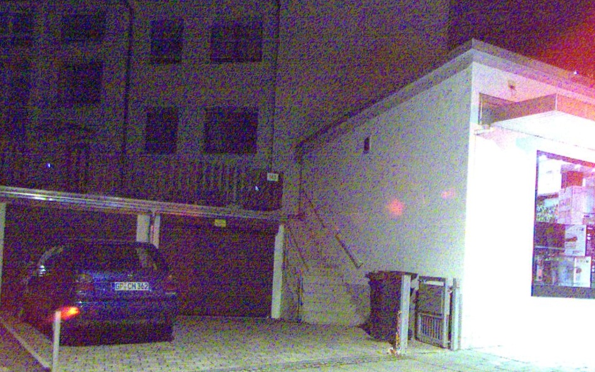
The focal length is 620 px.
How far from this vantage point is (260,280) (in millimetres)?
13594

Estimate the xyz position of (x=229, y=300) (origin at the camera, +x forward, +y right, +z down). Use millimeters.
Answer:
(13260, -1480, 2404)

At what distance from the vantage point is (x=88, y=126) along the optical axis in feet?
62.1

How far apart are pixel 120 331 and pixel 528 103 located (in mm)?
6529

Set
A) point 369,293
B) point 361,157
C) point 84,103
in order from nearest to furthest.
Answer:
point 369,293 < point 361,157 < point 84,103

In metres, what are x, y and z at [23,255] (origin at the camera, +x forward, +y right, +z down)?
(11.64, -5.33, 1.28)

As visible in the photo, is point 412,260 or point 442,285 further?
point 412,260

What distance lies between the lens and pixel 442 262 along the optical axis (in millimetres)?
9479

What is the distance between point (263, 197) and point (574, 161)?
20.4 feet

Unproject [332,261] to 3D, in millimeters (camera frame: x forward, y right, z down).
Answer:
(13918, 778, 1647)

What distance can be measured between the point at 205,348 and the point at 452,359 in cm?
315

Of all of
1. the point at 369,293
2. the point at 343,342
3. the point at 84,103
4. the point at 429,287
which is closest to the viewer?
the point at 343,342

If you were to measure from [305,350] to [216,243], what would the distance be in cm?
573

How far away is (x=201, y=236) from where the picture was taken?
43.1 feet

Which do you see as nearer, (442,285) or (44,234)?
(442,285)

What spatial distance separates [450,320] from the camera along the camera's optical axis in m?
8.88

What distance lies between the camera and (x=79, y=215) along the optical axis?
12.2 m

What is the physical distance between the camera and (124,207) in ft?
41.0

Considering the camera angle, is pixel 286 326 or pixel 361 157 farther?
pixel 361 157

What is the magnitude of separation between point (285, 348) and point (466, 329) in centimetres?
279

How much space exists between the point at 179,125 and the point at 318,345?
1187cm

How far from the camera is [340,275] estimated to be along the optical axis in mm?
13386

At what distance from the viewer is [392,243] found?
11124 millimetres
